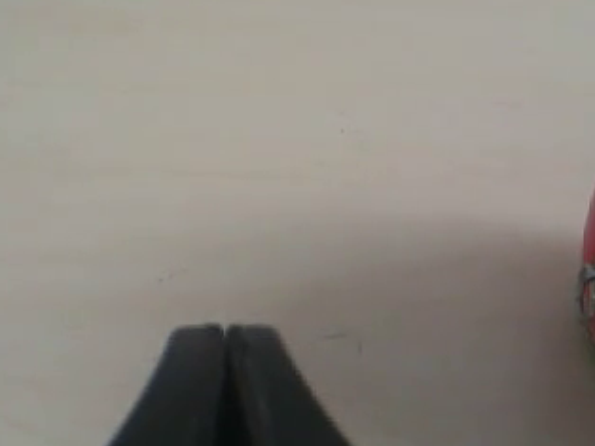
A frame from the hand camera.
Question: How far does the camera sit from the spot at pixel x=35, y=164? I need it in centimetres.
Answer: 42.8

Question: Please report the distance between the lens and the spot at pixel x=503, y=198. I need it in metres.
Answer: 0.441

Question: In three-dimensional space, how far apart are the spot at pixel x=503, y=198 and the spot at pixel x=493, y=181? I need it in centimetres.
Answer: 1.3

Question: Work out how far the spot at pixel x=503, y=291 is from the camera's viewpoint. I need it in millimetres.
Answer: 393

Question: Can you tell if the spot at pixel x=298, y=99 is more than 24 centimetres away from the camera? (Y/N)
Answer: Y

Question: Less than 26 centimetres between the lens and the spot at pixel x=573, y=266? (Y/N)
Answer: N

